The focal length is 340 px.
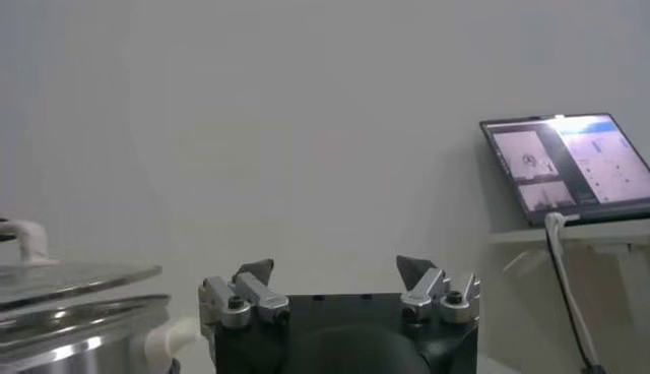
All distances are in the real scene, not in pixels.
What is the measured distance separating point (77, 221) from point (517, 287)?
81.8 cm

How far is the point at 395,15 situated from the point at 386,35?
51 millimetres

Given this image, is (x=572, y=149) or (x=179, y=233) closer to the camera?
(x=179, y=233)

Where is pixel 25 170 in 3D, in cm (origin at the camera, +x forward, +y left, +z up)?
(56.2, 51.2, 3.8)

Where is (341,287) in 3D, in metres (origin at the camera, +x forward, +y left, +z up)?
(0.605, -0.026, -0.170)

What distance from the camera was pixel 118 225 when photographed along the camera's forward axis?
0.570 metres

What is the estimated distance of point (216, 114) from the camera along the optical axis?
616 millimetres

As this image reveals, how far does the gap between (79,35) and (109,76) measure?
0.094 m

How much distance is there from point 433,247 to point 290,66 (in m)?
0.445

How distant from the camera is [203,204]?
0.593 metres

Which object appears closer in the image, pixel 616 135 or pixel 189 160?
pixel 189 160

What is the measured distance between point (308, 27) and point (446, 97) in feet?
1.037

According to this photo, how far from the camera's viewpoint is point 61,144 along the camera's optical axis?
1.886 feet

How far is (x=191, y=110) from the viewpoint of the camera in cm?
61.1

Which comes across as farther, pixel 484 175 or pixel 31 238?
pixel 484 175

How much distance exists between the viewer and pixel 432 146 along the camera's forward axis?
2.213 ft

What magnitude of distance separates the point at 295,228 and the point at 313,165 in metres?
0.122

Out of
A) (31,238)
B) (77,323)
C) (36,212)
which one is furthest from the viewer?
(36,212)

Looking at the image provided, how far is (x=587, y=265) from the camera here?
0.556m

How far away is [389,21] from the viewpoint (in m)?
0.698

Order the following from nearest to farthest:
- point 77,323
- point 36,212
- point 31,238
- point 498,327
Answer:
point 77,323, point 31,238, point 36,212, point 498,327

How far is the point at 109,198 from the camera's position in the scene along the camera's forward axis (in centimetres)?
57.4

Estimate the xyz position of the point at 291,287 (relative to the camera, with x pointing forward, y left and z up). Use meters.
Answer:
(0.593, 0.063, -0.166)
